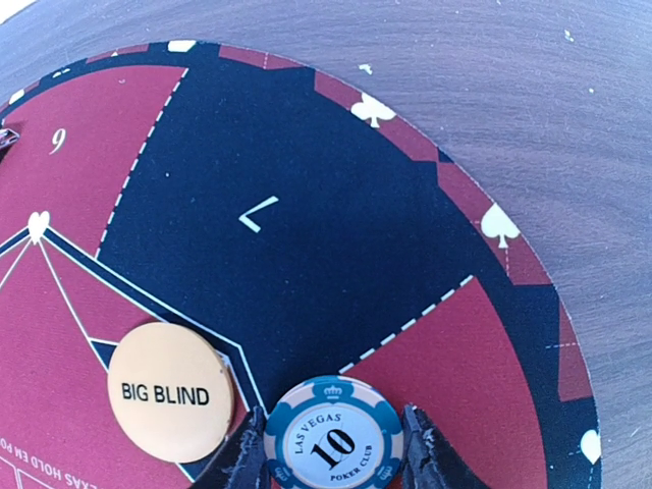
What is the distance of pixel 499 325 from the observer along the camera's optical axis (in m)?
0.10

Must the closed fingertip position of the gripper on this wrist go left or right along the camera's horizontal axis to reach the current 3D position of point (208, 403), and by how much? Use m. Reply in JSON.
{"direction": "left", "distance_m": 0.040}

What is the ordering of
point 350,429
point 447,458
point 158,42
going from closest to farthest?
point 447,458 → point 350,429 → point 158,42

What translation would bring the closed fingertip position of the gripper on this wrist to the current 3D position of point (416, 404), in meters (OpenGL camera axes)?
(0.024, 0.005, -0.003)

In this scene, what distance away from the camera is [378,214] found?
0.11 metres

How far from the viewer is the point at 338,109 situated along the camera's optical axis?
0.387 feet

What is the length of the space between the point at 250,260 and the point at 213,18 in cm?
12.3

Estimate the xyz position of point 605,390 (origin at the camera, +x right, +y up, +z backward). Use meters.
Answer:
(0.102, -0.055, -0.092)

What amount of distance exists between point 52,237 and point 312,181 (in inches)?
4.58

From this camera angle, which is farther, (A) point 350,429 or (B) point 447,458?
(A) point 350,429

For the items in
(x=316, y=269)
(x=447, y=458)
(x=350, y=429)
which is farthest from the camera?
(x=316, y=269)

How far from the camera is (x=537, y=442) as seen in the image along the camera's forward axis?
0.09 metres

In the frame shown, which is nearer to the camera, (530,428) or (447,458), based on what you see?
(447,458)

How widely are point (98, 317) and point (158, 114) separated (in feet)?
0.28

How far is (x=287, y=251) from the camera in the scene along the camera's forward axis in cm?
10.8

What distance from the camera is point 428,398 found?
9.6 cm

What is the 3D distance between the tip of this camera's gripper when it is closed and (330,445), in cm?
0.8

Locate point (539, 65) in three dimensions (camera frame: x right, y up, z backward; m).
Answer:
(0.094, 0.079, -0.122)

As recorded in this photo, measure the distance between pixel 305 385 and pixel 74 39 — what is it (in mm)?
234

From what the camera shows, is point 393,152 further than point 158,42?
No

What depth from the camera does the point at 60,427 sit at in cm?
9.9

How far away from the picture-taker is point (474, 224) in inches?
4.17

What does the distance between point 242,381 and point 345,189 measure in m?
0.07

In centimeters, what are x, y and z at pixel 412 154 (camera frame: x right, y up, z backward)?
(2.7, 3.0, -11.2)

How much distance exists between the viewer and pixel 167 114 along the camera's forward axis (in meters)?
0.12

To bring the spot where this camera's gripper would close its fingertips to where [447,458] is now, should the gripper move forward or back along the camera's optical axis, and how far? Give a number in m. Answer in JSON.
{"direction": "back", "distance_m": 0.030}

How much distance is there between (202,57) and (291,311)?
11.3 cm
